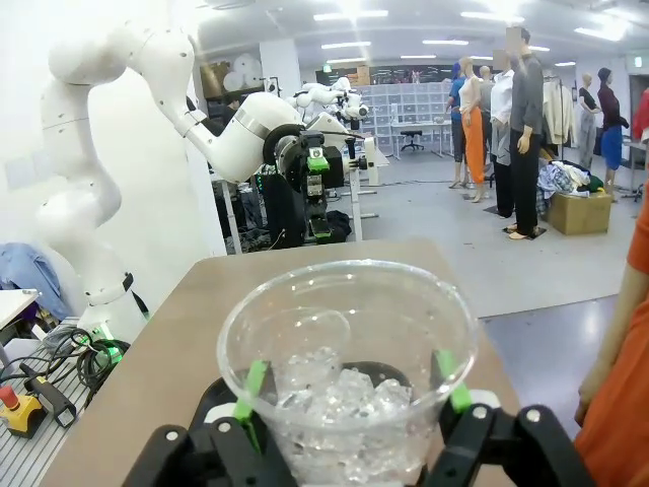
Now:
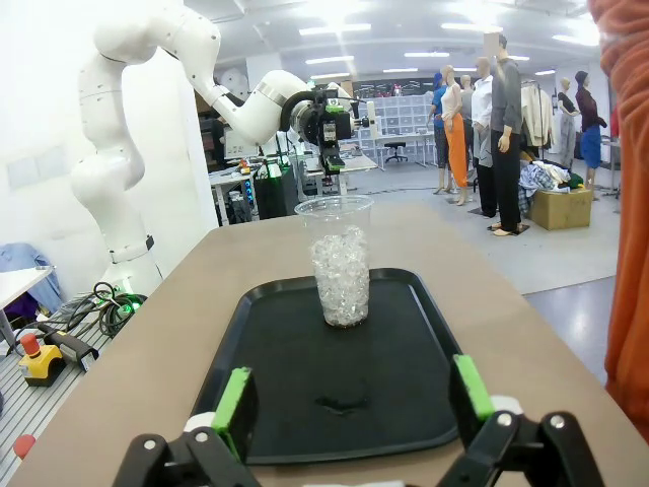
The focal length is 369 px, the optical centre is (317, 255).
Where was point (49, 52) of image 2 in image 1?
[43, 48]
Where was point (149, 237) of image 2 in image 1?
[127, 276]
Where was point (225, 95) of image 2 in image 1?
[200, 123]
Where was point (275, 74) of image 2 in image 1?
[258, 97]
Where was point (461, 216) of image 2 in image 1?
[476, 215]
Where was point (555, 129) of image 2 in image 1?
[575, 125]
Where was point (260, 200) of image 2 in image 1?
[267, 195]
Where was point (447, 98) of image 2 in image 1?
[465, 91]
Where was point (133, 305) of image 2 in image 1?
[111, 351]
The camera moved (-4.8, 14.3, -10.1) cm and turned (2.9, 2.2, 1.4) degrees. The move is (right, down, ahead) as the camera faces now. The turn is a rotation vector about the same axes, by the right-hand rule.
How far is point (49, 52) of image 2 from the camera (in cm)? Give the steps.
Same point in image 1: (43, 48)
Lens distortion: too large to triangulate
Depth ≈ 152.7 cm
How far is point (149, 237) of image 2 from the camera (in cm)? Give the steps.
Same point in image 1: (127, 276)
Lens distortion: too large to triangulate
Depth ≈ 86.5 cm
